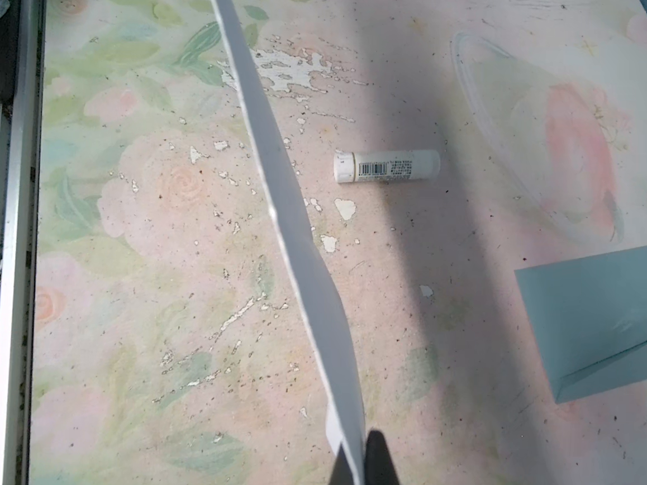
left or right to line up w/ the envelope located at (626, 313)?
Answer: right
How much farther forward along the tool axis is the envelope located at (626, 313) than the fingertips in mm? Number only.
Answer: 228
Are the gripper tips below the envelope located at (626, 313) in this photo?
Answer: yes
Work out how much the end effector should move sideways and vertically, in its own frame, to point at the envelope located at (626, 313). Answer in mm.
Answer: right by 260 / down by 137
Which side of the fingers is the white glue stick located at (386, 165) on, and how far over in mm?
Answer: right by 30
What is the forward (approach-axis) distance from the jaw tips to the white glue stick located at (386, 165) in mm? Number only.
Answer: 270
